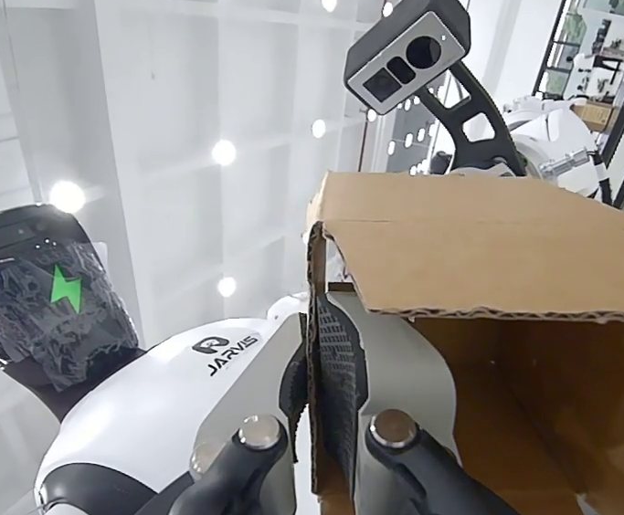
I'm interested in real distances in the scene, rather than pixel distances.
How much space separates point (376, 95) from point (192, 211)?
4822 millimetres

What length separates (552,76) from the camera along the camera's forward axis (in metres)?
5.853

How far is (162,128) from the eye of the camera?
14.838 feet

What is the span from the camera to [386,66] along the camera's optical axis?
0.809ft

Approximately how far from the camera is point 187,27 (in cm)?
457.3

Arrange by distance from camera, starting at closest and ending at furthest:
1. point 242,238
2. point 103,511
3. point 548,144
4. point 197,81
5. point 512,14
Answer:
point 548,144, point 103,511, point 197,81, point 242,238, point 512,14

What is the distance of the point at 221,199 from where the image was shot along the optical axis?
517.1 centimetres

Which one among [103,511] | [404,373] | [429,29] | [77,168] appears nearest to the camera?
[404,373]

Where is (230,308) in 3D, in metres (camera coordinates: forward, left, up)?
(5.548, 1.035, -0.647)

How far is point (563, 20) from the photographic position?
570.9 cm

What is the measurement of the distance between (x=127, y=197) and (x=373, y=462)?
4608 mm

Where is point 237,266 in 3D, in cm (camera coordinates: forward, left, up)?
(552.5, 92.7, -13.1)

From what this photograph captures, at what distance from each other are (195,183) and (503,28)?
482.0 cm

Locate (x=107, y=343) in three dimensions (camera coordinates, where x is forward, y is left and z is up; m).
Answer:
(0.531, 0.243, -0.103)

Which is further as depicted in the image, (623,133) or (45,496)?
(623,133)

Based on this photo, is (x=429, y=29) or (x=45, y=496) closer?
(x=429, y=29)

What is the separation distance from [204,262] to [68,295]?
4.702 metres

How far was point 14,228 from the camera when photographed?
0.512 meters

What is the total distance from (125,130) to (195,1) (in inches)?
57.79

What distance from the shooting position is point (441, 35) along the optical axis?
224 millimetres

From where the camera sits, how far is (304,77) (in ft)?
19.285

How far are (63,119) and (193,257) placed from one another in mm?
1698

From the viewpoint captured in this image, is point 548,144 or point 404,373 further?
point 548,144
